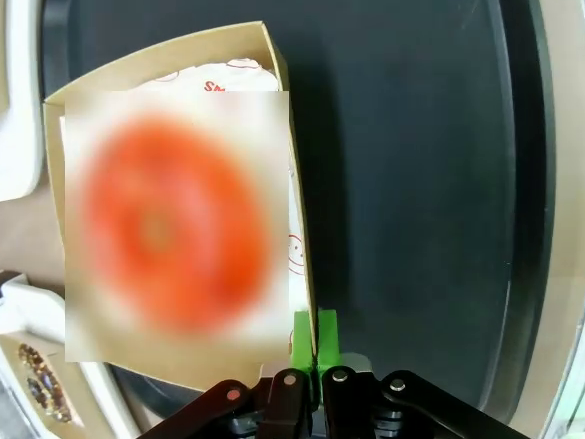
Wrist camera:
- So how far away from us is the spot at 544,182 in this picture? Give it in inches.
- 5.0 inches.
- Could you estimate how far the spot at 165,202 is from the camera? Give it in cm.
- 14.3 centimetres.
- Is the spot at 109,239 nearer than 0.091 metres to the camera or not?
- No.
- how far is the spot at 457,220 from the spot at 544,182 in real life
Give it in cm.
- 4.3 centimetres.
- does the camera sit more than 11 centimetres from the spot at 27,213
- Yes.
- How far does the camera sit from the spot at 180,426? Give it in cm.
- 8.1 centimetres.
